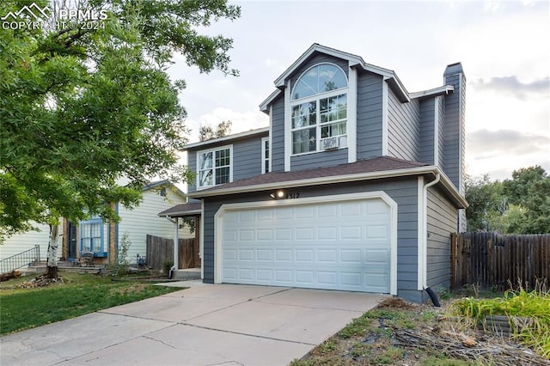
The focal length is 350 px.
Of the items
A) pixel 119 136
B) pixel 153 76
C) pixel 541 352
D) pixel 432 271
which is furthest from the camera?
pixel 432 271

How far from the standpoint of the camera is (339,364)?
3670mm

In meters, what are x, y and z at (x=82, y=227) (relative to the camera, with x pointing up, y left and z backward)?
(-2.25, 9.83, -17.94)

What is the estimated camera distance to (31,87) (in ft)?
16.0

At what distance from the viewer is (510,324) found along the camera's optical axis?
436 cm

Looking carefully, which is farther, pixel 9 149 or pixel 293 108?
pixel 293 108

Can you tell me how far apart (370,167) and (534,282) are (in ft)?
17.4

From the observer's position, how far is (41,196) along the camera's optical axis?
731cm

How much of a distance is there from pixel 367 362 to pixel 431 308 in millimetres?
3377

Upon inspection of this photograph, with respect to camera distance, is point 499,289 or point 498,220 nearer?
point 499,289

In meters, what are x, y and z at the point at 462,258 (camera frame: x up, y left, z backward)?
(-2.05, -5.11, -9.59)

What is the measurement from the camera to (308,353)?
13.2 feet

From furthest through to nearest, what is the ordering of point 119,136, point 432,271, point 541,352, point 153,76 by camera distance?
point 432,271, point 153,76, point 119,136, point 541,352

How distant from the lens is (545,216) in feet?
53.0

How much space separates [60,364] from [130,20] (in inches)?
204

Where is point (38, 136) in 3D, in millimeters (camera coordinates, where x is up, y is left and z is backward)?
(636, 3217, -4785)

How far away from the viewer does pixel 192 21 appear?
403 inches

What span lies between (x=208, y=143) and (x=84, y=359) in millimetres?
10460

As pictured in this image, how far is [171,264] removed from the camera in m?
14.0

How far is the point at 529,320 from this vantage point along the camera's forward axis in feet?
14.1

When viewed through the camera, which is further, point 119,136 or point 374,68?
point 374,68

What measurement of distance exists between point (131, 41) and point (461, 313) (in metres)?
6.15

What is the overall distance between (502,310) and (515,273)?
5.49m
